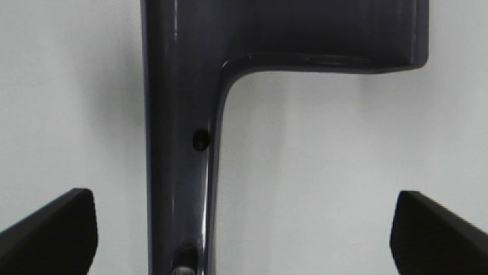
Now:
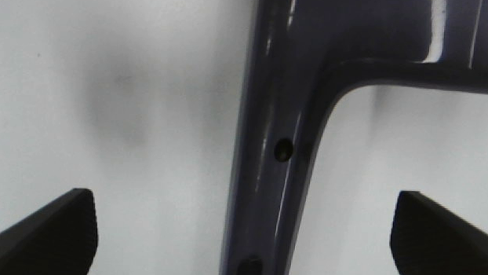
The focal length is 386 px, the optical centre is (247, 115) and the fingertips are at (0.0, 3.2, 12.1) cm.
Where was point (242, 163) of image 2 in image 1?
[152, 154]
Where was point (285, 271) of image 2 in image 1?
[212, 257]
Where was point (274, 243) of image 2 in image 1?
[204, 231]
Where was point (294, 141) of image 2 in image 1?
[209, 131]
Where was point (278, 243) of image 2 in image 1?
[206, 230]
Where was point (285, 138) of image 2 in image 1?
[201, 129]
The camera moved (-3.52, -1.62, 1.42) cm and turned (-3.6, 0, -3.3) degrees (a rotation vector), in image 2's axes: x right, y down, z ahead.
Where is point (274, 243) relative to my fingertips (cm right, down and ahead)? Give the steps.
In image 1: (204, 231)
Lens distortion: small
Without the rotation = (204, 231) rotated by (3.6, 0, 3.3) degrees = (199, 202)
Shift in x = 199 − 274 = -75 px
Pixels from centre = 199 − 247 = -48 px
Depth = (focal length × move right − pixels from centre × move ahead) ÷ shift = (386 × (-3.52) − (-48) × 1.42) ÷ (-75) = (-1358.72 − (-68.16)) ÷ (-75) = -1290.56 ÷ (-75) = 17.2 cm
Right of the camera = (x − centre x) × depth ÷ focal length = (274 − 247) × 17.2 ÷ 386 = 1.2 cm
Down from the camera = (y − centre y) × depth ÷ focal length = (243 − 115) × 17.2 ÷ 386 = 5.7 cm
From the fingertips = (right, down, depth) − fingertips = (1.2, 5.7, 17.2) − (0.0, 3.2, 12.1) = (1.2, 2.5, 5.1) cm
Between the fingers? no
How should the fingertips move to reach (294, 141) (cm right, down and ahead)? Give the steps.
In image 1: (209, 131)
Lens distortion: small
Without the rotation = (209, 131) rotated by (3.6, 0, 3.3) degrees = (209, 105)
Shift in x = 209 − 294 = -85 px
Pixels from centre = 209 − 247 = -38 px
Depth = (focal length × move right − pixels from centre × move ahead) ÷ shift = (386 × (-3.52) − (-38) × 1.42) ÷ (-85) = (-1358.72 − (-53.96)) ÷ (-85) = -1304.76 ÷ (-85) = 15.4 cm
Right of the camera = (x − centre x) × depth ÷ focal length = (294 − 247) × 15.4 ÷ 386 = 1.9 cm
Down from the camera = (y − centre y) × depth ÷ focal length = (141 − 115) × 15.4 ÷ 386 = 1.0 cm
From the fingertips = (right, down, depth) − fingertips = (1.9, 1.0, 15.4) − (0.0, 3.2, 12.1) = (1.9, -2.2, 3.3) cm
Between the fingers? no
